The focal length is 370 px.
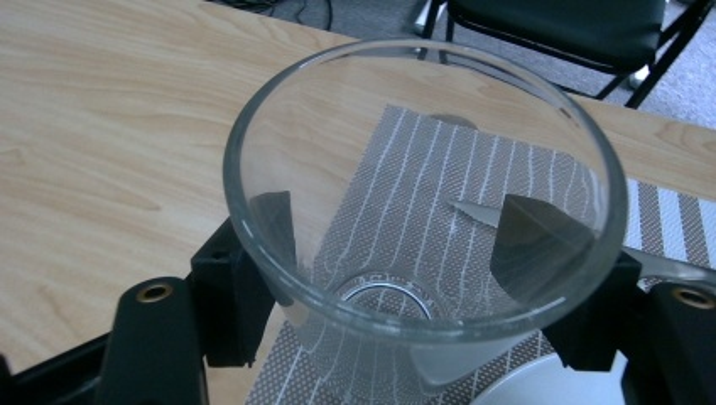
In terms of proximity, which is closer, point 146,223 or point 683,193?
point 146,223

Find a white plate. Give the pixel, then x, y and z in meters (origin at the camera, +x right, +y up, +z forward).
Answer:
(542, 382), at (0.075, -0.072, 0.145)

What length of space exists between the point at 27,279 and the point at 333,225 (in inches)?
6.14

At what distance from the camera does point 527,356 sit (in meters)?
0.165

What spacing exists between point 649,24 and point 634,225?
66.9 cm

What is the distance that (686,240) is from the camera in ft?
0.663

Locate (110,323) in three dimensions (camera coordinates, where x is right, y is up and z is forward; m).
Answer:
(-0.113, -0.055, 0.167)

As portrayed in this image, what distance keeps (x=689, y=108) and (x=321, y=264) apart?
136.3 cm

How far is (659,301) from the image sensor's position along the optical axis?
2.57 inches

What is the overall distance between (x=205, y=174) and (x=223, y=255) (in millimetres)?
157

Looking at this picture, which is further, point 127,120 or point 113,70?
point 113,70

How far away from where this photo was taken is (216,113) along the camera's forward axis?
0.242 m

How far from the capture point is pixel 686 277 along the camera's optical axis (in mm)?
185

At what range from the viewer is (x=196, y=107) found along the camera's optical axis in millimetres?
245

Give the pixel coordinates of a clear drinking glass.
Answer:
[423,210]

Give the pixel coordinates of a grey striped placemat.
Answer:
(423,178)

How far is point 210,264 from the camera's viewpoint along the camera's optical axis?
7.1 centimetres

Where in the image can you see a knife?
(473, 213)

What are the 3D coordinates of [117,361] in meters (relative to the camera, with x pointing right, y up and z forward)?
(-0.035, -0.023, 0.053)

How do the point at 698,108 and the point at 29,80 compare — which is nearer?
the point at 29,80

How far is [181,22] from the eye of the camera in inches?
11.63
